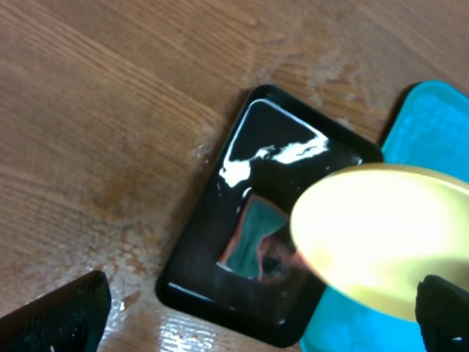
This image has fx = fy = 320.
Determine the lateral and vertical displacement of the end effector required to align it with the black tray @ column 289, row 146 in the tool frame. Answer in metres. Right by 0.032 metres; down by 0.069 metres
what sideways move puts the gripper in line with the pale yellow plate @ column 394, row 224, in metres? Right by 0.103 metres
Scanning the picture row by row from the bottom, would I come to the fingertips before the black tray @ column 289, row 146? Yes
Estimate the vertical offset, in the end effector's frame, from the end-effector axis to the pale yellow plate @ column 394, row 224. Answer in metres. Down by 0.072 metres
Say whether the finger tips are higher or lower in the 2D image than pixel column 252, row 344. Higher
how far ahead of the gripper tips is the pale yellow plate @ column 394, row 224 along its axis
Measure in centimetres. 13.8 centimetres
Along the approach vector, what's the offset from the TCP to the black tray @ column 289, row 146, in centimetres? 30.4 centimetres
